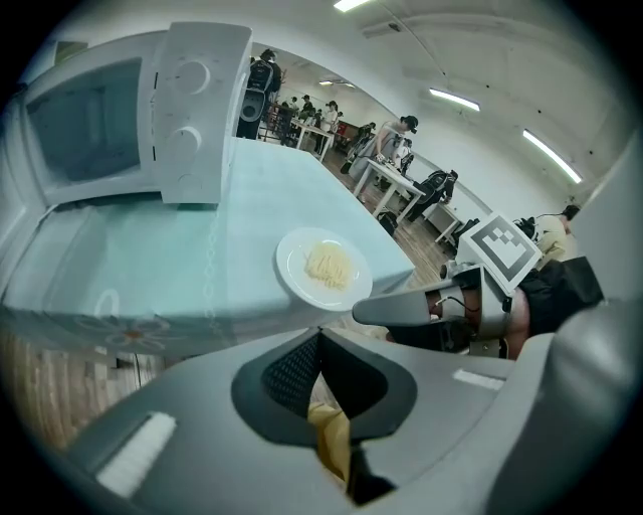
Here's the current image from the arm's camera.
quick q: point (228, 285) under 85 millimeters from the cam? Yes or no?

no

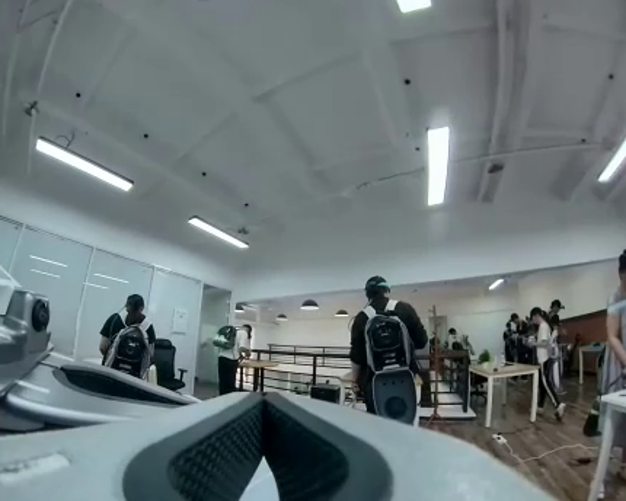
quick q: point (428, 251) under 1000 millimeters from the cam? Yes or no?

no

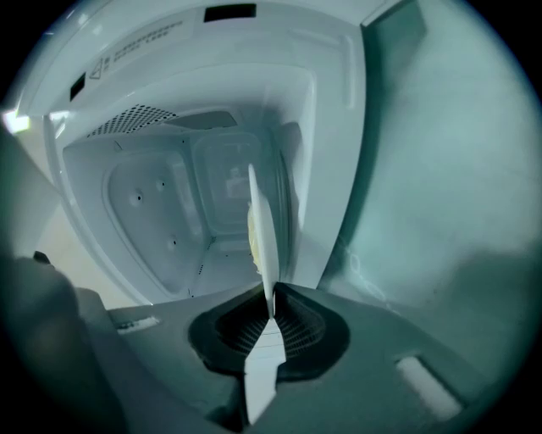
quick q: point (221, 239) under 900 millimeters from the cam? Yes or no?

yes

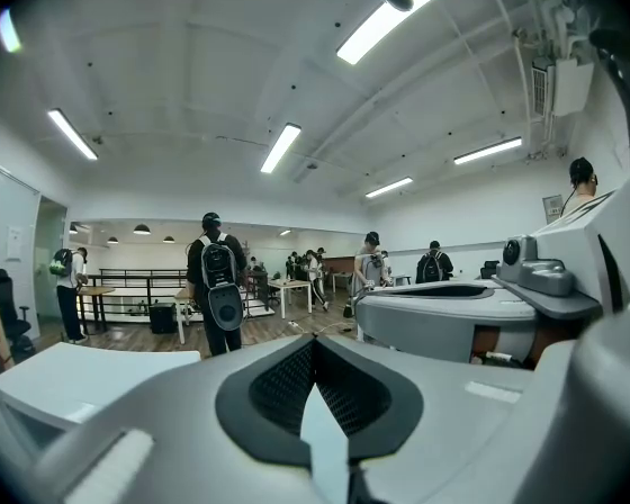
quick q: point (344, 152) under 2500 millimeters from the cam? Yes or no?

no

